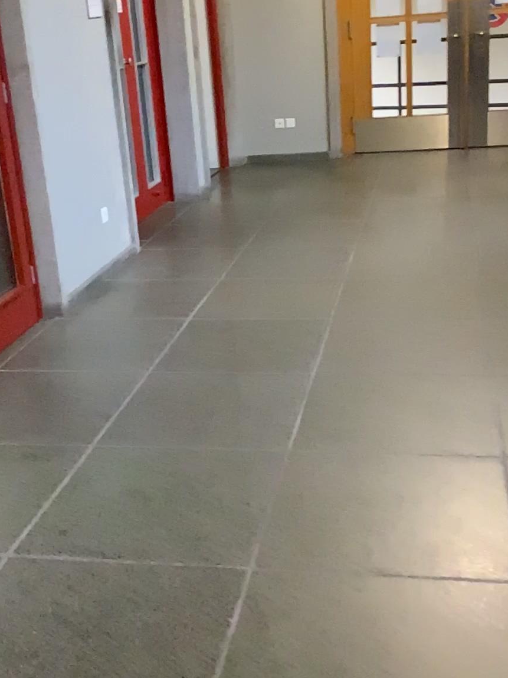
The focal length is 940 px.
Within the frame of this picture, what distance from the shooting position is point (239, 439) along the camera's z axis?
3.23 meters

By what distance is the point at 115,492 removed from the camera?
293cm

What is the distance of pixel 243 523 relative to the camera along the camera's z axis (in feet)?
8.89

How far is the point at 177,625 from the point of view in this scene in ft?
7.54

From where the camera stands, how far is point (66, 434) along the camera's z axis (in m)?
3.36

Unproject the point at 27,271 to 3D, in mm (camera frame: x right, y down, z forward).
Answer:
(-1082, -324, 4466)

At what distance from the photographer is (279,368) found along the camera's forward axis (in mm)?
3817

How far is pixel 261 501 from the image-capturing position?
282 cm

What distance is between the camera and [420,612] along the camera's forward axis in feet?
7.49

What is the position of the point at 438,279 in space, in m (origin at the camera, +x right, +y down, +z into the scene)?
(0.94, -0.30, 4.76)

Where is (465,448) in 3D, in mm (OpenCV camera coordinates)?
(684, 353, 3068)

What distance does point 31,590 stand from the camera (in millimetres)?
2472
